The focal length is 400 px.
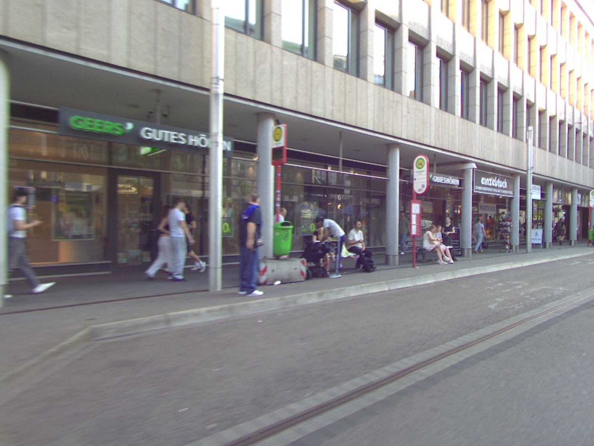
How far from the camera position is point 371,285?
8395mm

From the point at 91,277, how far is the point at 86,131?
12.4ft

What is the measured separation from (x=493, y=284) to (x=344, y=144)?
6.48 m

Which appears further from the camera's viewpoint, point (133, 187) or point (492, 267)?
point (133, 187)

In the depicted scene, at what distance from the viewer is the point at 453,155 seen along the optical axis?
15077 mm

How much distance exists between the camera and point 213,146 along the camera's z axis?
775 centimetres

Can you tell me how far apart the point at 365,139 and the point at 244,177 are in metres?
4.02

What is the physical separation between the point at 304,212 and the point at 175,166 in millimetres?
4740

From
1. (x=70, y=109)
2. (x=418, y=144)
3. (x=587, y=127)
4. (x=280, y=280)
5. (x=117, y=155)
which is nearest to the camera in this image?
(x=70, y=109)

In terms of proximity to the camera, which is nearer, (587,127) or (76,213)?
(76,213)

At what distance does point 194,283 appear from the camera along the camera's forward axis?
335 inches

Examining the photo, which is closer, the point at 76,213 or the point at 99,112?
the point at 99,112

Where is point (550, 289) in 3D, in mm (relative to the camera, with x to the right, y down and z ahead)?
(5857, 1492, 8892)

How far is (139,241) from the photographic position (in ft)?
45.5

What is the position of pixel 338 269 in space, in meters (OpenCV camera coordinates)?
(1.04, 1.11, 9.81)

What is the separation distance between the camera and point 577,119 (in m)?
24.3

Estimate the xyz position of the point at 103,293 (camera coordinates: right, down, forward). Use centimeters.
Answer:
(-347, 121, 728)

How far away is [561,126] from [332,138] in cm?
1894

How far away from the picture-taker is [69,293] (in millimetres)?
7236

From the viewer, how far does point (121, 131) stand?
7.28 metres

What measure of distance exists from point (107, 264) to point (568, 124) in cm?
2582

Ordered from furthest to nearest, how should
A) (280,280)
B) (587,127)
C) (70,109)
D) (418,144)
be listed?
(587,127) → (418,144) → (280,280) → (70,109)

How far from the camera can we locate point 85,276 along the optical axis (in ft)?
30.8
